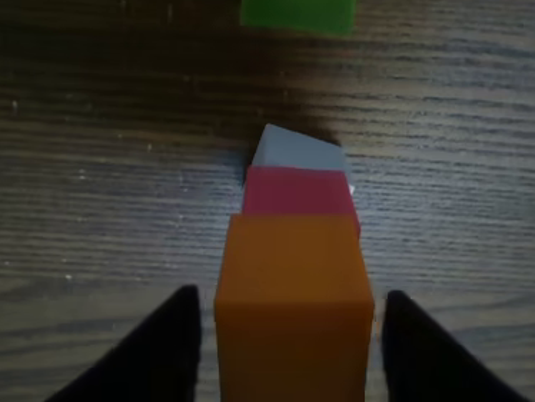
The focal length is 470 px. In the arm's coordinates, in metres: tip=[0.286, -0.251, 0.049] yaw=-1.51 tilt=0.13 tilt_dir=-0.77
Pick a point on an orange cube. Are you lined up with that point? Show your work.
Orange cube: at (293, 304)
Where the gripper would land: (287, 317)
Gap right in the image ≈ 0.001 m
Gap up in the image ≈ 0.016 m
Image right, in the arm's axes = (cos(yaw), sin(yaw)) = (cos(-1.51), sin(-1.51)) = (0.061, -0.998)
Image up, in the arm's axes = (-sin(yaw), cos(yaw)) = (0.998, 0.061)
Move = gap right × image right + gap up × image up = 0.001 × (0.061, -0.998) + 0.016 × (0.998, 0.061) = (0.016, 0.000) m
Target = tip + move = (0.286, -0.251) + (0.016, 0.000) = (0.302, -0.251) m
Distance to move = √(0.016² + 0.000²) = 0.016 m
Lined up (within 0.02 m)? 0.016 < 0.02, so yes
